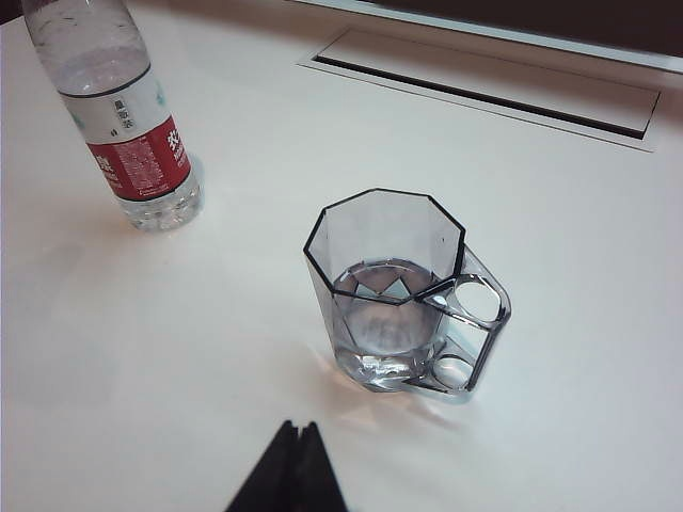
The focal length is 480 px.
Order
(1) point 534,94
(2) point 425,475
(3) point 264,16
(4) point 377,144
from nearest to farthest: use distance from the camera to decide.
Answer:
1. (2) point 425,475
2. (4) point 377,144
3. (1) point 534,94
4. (3) point 264,16

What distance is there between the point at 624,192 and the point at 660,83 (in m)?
0.193

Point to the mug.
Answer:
[396,293]

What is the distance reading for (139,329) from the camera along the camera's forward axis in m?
0.343

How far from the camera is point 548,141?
458 mm

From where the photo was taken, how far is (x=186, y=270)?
378 millimetres

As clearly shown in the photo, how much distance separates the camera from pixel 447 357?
0.295m

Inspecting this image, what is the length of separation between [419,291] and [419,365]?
77 mm

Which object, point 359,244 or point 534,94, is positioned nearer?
point 359,244

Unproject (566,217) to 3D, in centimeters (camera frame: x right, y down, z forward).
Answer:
(17.5, -3.0, 39.0)

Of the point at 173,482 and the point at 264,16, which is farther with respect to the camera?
the point at 264,16

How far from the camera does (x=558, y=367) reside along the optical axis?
0.303 m

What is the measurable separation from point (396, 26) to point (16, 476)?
621mm

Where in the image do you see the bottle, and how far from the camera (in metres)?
(122, 117), 0.331 metres

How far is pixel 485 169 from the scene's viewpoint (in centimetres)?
43.8

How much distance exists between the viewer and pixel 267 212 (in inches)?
16.41

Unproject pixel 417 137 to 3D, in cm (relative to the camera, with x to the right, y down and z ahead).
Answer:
(6.9, -11.6, 47.8)

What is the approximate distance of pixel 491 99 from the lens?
51.2 cm

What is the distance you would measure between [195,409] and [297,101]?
0.357 meters
